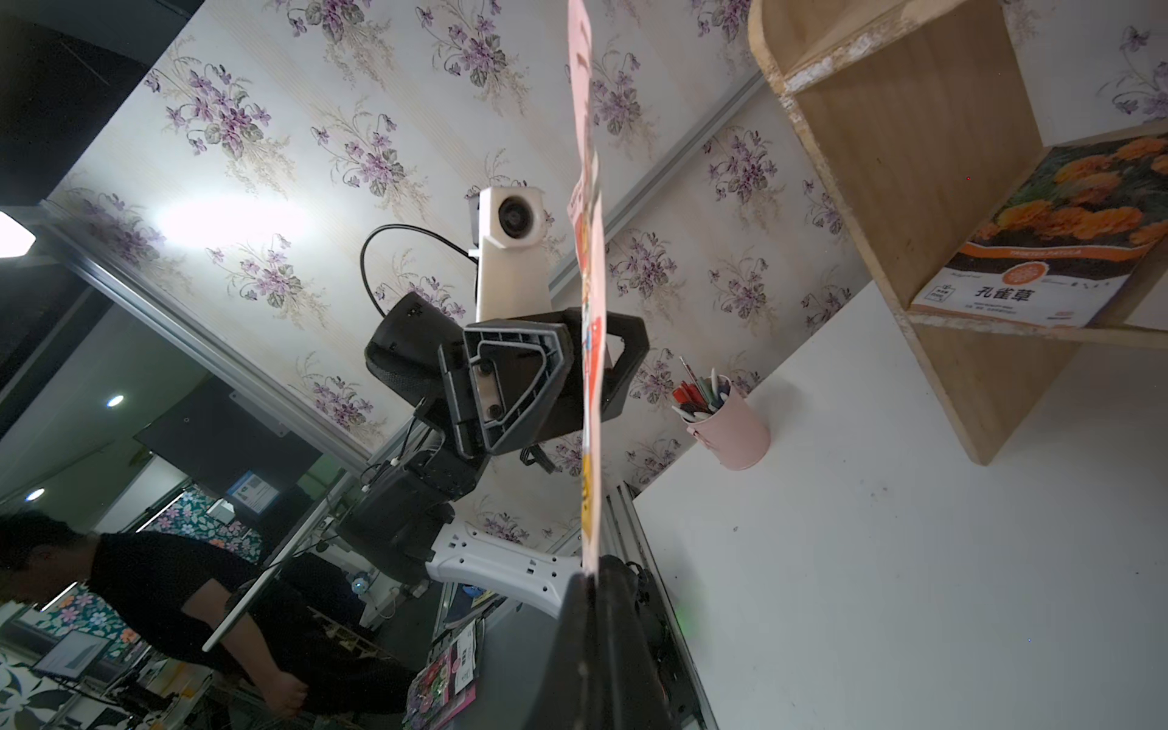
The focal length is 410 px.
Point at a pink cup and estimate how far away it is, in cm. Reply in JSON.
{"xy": [732, 432], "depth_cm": 61.3}
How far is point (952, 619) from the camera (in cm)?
36.9
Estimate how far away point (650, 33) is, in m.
0.62
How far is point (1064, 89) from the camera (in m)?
0.48
